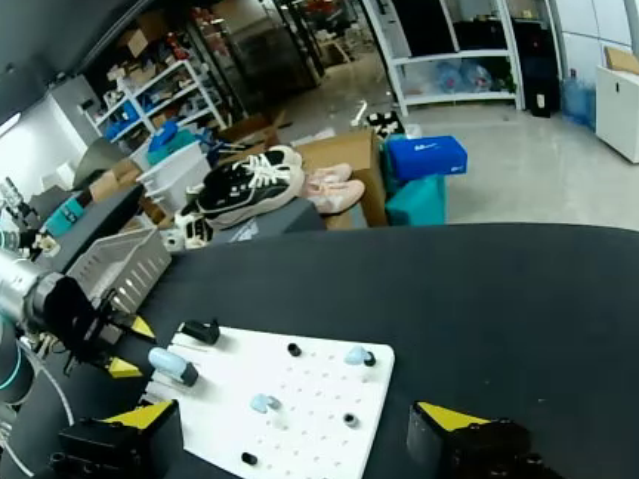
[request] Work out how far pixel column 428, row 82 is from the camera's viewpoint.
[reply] roughly 266.5 centimetres
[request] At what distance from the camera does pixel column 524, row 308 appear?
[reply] roughly 25.9 centimetres
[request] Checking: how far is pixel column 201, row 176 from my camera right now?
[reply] roughly 188.1 centimetres
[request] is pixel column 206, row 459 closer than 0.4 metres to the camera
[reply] yes
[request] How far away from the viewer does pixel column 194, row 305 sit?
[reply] roughly 44.3 centimetres
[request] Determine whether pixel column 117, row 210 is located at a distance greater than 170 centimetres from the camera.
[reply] no
